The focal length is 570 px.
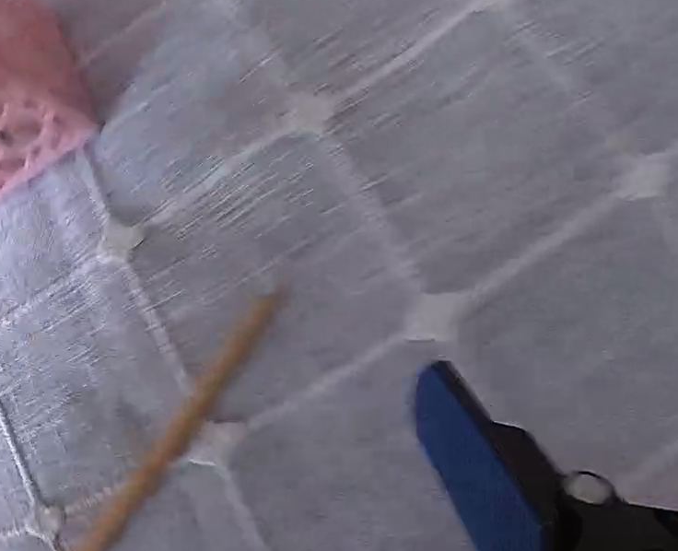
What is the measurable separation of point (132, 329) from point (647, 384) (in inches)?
6.06

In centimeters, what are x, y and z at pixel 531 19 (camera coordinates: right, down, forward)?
(6.3, -7.5, 15.6)

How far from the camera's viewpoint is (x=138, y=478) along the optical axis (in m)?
0.160

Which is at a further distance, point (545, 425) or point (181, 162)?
point (181, 162)

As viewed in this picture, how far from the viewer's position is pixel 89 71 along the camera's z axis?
7.12 inches

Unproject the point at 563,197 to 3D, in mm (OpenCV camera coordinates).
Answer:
(64, -20, 150)

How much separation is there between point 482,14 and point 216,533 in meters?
0.175

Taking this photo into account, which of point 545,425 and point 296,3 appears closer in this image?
point 545,425

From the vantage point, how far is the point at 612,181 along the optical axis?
148mm

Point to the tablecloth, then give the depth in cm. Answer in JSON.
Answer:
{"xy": [531, 90], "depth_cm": 15.4}

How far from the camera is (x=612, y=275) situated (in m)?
0.145

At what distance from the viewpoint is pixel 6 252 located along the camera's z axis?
0.583 ft

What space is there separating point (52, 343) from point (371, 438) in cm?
10.7

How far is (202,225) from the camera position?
0.167 metres

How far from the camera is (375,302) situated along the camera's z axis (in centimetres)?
15.6

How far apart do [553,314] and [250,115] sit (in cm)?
10.7

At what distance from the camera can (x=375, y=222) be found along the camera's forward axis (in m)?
0.158
